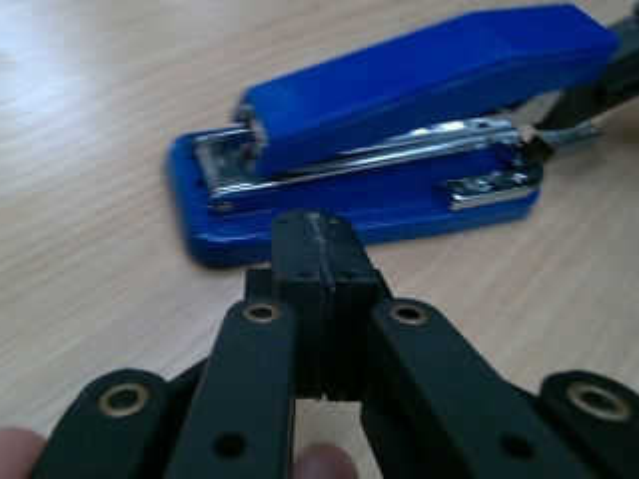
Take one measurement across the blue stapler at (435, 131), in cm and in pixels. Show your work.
Physical size ≈ 6.5 cm
Edge pixels: (416, 32), (454, 230)
Size in the image = sqrt((454 - 416)^2 + (230 - 32)^2) = 202 px
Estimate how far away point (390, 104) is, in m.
0.115
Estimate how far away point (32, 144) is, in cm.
14.7
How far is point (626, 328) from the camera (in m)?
0.140
